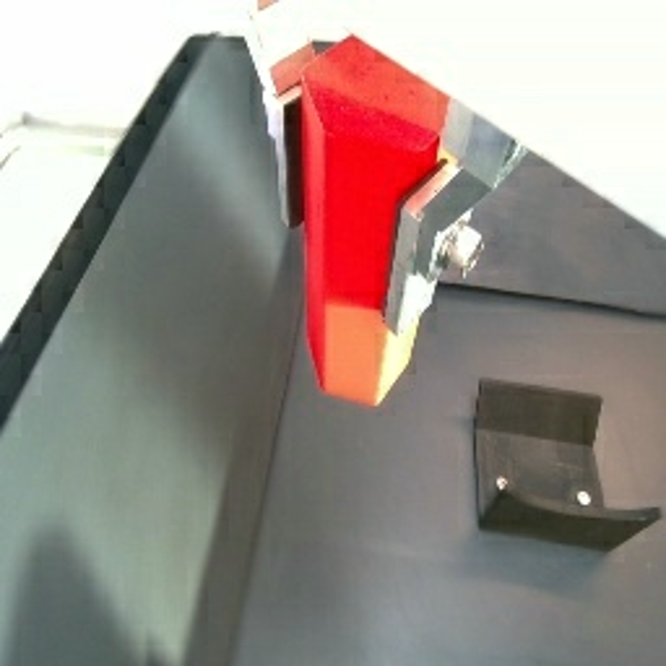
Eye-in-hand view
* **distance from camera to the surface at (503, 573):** 366mm
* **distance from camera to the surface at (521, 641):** 341mm
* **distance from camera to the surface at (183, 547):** 323mm
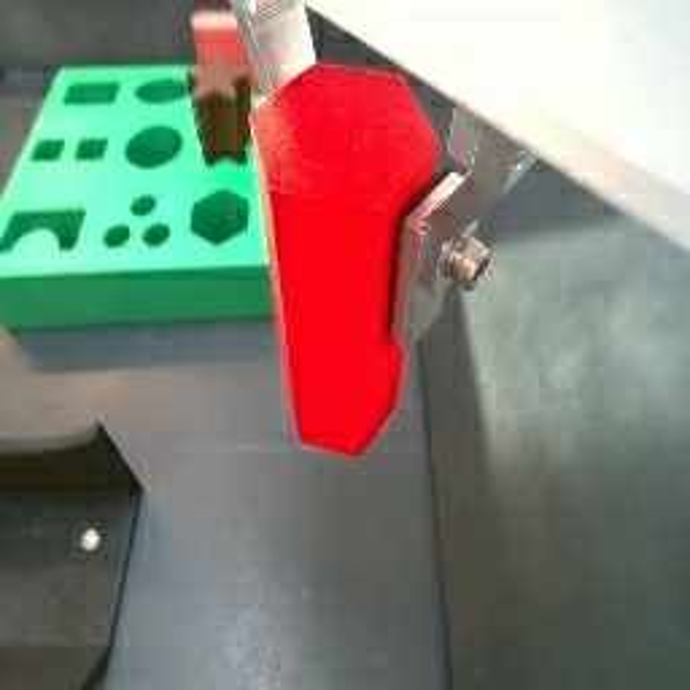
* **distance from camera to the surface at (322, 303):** 124mm
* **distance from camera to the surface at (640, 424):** 213mm
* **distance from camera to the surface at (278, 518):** 291mm
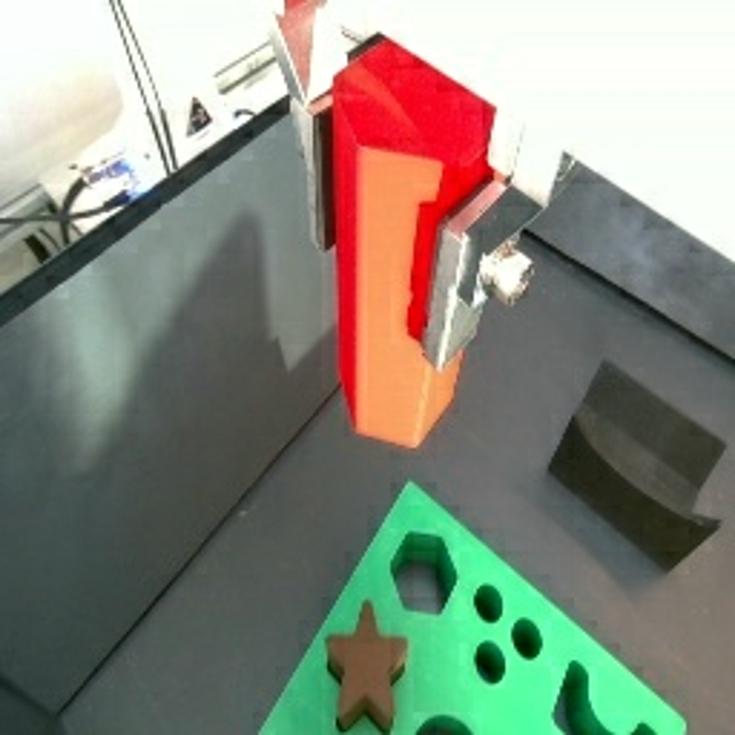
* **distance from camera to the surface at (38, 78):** 744mm
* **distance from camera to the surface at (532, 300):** 557mm
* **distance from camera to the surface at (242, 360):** 437mm
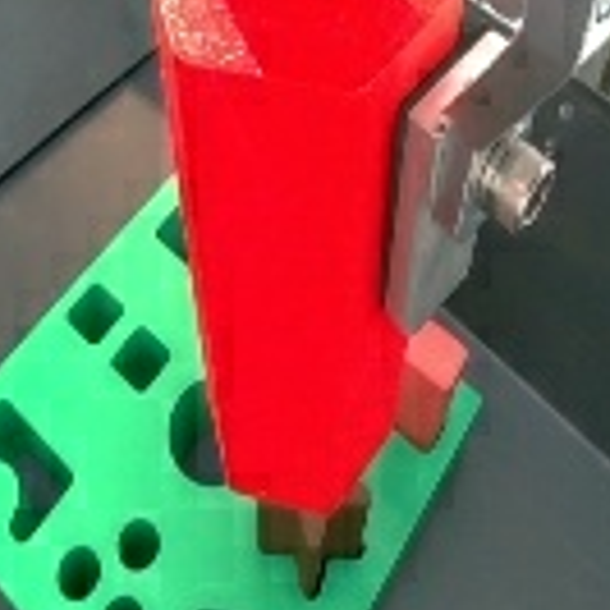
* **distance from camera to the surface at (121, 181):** 542mm
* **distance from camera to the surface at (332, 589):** 366mm
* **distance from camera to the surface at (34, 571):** 361mm
